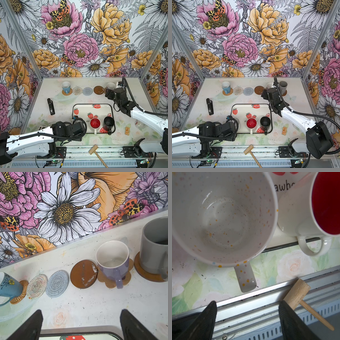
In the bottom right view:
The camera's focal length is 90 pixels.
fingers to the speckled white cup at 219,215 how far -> My estimate: 137mm.
